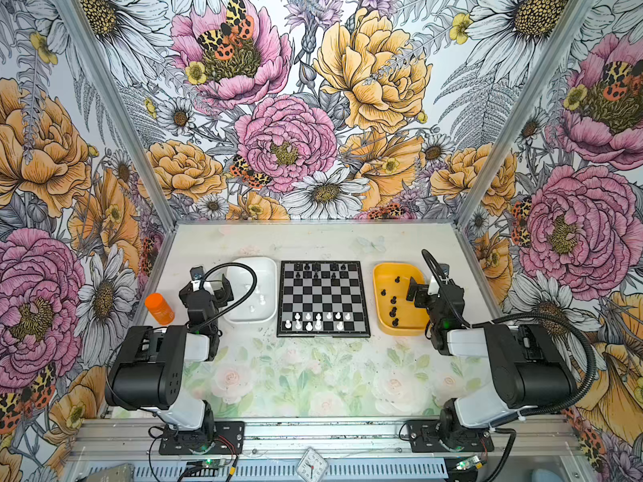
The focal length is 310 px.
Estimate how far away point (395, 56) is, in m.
0.837
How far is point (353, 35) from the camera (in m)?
0.802
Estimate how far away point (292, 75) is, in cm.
87.4
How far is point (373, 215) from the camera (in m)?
1.283
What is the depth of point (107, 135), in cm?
90.1
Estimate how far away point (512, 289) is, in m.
0.991
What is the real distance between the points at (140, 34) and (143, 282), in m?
0.751
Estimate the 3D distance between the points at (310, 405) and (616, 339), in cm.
71.0
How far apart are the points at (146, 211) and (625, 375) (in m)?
1.402
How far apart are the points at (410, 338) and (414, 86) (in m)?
0.748
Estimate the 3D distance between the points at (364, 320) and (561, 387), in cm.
53.1
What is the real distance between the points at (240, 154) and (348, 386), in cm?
81.3
